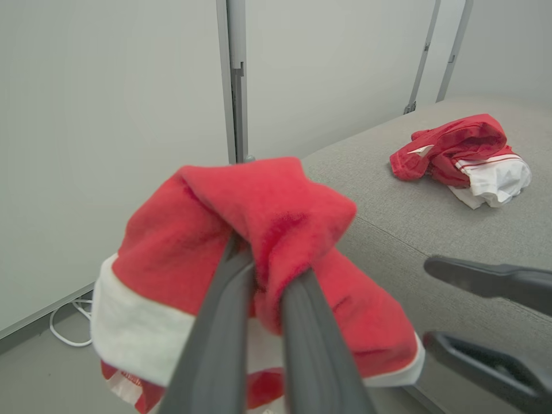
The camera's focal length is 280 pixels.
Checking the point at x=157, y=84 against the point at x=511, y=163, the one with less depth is the point at x=511, y=163.
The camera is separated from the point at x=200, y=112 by 66 centimetres.
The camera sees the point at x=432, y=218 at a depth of 41 centimetres.
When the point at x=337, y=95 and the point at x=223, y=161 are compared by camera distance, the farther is the point at x=337, y=95.
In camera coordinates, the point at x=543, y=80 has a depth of 101 centimetres.
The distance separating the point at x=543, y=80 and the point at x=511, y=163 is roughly 99 centimetres.
